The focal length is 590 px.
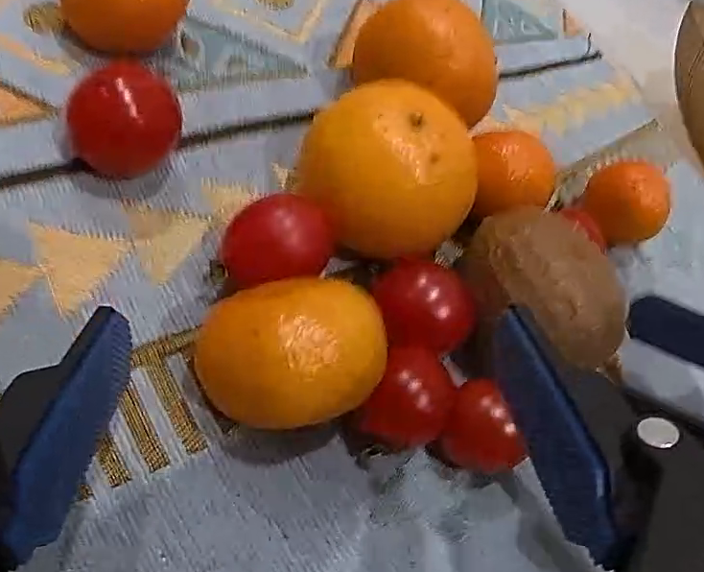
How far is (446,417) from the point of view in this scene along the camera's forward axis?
0.156 meters

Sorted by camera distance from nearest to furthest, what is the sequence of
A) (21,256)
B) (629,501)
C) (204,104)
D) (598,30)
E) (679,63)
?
(629,501) → (21,256) → (204,104) → (679,63) → (598,30)

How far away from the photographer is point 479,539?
0.165m

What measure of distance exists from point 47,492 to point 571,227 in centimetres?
16.6

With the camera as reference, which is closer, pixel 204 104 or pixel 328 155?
pixel 328 155

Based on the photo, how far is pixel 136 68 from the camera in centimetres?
14.9

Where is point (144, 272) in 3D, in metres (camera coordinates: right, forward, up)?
(-0.057, 0.156, 0.003)

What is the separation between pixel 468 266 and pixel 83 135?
12.0 cm

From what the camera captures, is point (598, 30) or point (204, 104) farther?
point (598, 30)

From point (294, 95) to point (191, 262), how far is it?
84 mm

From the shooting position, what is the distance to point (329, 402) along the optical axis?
13.7 centimetres

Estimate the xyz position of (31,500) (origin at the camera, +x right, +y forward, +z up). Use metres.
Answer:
(-0.042, 0.069, -0.032)

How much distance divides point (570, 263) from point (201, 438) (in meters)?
0.116

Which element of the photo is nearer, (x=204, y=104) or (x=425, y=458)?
(x=425, y=458)

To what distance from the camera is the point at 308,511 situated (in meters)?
0.148

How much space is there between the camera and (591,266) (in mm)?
176

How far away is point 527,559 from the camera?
0.551 ft

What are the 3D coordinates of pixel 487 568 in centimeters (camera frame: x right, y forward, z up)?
(4.1, 16.1, -8.6)

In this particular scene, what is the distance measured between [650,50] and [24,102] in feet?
1.648

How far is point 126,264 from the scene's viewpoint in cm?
15.4

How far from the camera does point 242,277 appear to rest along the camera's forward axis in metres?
0.157

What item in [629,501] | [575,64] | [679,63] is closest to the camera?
[629,501]

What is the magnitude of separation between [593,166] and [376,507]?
8.24 inches
